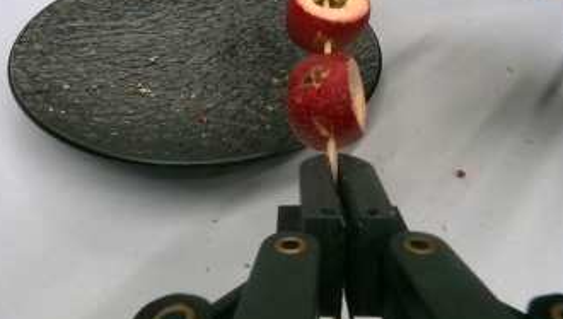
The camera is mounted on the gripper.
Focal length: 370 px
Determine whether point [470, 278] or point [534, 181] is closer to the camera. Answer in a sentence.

Of point [470, 278] and point [534, 181], the camera is closer to point [470, 278].

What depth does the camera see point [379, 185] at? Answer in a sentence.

From the viewpoint of this photo, point [379, 185] is 0.088 metres away.

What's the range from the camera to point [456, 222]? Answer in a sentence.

From where the picture was taken, point [456, 222] is about 0.171 metres away.

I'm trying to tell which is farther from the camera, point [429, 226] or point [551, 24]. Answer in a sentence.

Of the two, point [429, 226] and point [551, 24], the farther is point [551, 24].

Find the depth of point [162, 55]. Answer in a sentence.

From the lens, point [162, 55] is about 0.231 metres away.

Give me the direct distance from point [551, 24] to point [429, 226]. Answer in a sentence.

A straight line from point [551, 24] to point [429, 226] would be 0.258 metres long.

